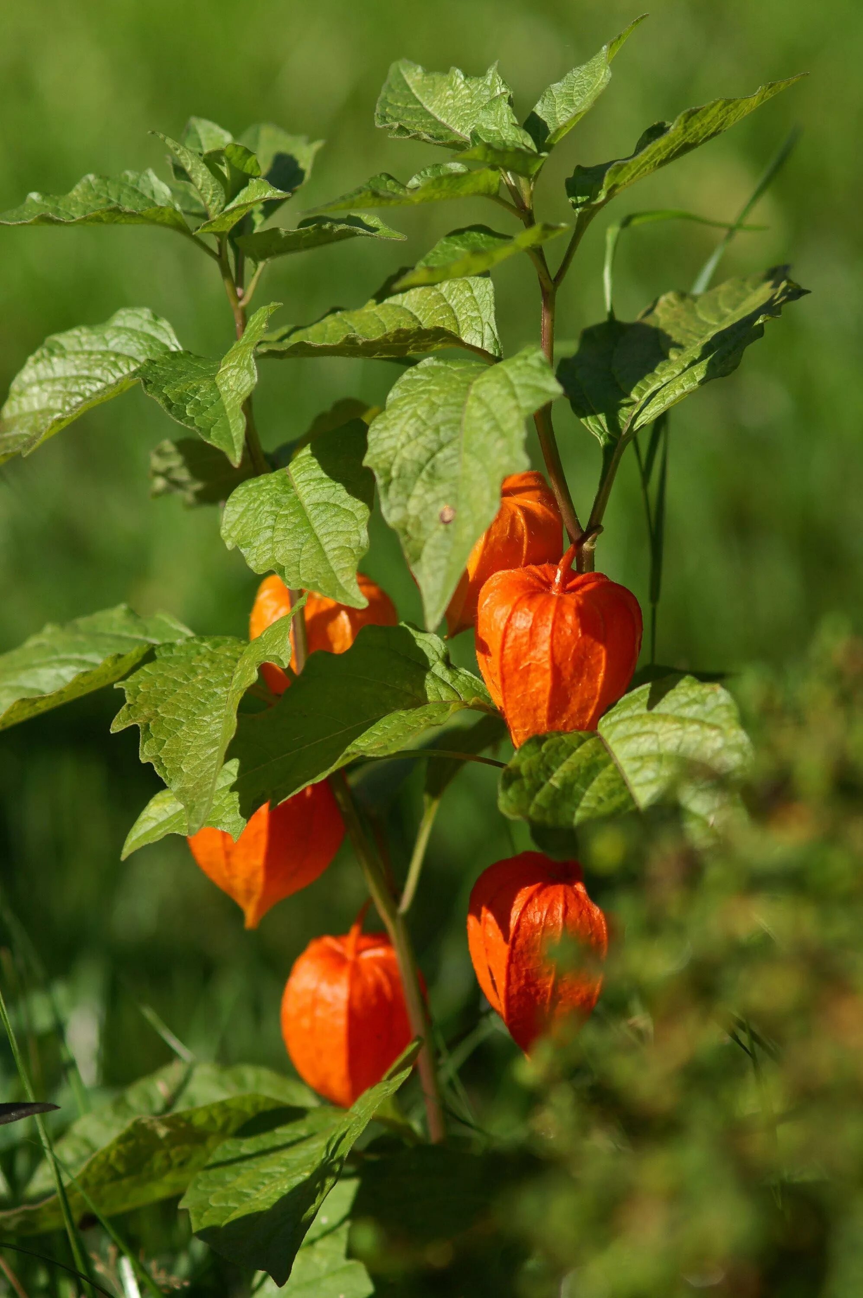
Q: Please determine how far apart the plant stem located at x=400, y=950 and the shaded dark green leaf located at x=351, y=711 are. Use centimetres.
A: 9.9 cm.
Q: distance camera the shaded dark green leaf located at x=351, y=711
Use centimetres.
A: 52.3 cm.
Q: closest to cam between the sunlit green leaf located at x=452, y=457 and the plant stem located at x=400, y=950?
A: The sunlit green leaf.
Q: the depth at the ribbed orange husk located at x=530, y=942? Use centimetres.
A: 51.1 cm.
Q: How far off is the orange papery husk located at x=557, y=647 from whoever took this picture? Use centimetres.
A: 49.3 cm.
